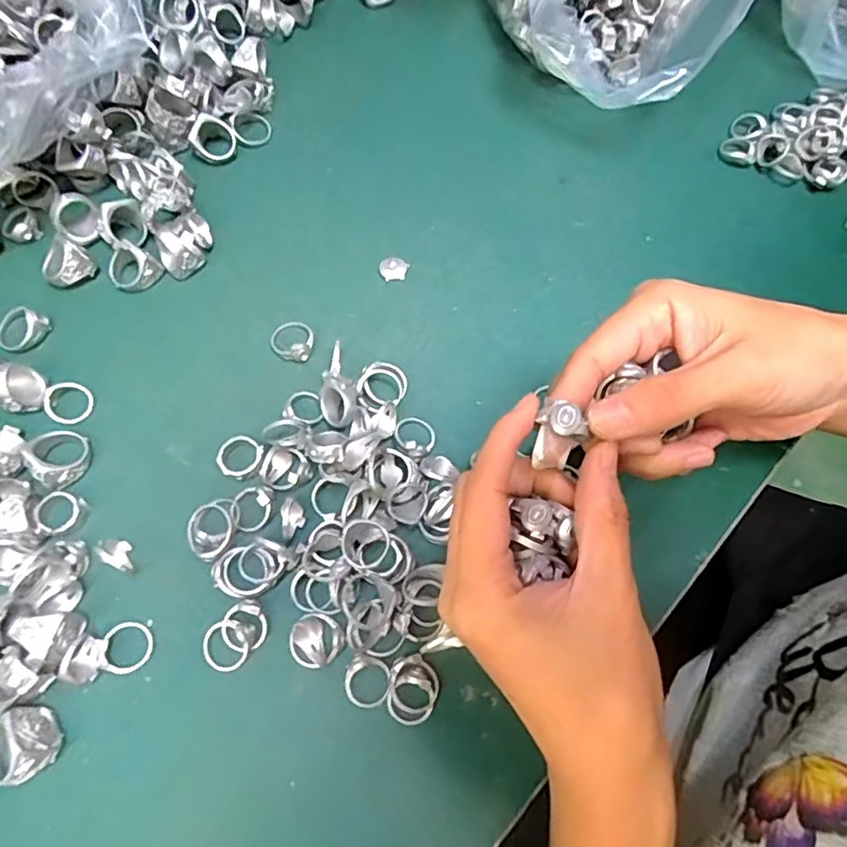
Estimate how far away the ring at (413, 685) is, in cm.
26.0
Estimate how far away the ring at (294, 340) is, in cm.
32.2
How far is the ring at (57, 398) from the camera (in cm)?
30.2
